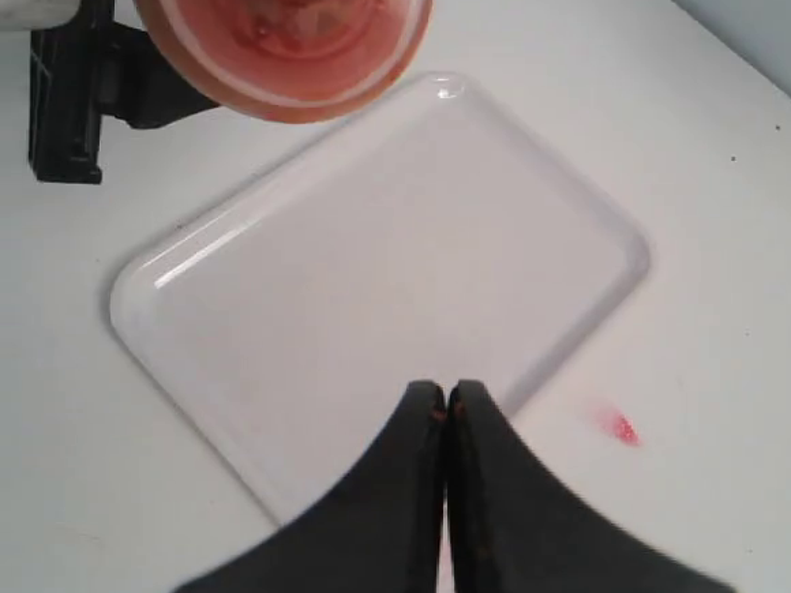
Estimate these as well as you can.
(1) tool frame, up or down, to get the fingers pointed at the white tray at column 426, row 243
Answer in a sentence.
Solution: For pointing at the white tray at column 426, row 243, the required vertical shift in the end effector's frame is down.
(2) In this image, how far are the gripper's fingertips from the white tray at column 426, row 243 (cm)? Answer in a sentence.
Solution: The Euclidean distance from the gripper fingertips to the white tray at column 426, row 243 is 27.9 cm.
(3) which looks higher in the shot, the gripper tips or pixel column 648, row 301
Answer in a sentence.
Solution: Pixel column 648, row 301 is higher in the shot.
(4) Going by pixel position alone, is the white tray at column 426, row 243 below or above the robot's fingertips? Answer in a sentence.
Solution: In the photo, the white tray at column 426, row 243 is above the robot's fingertips.
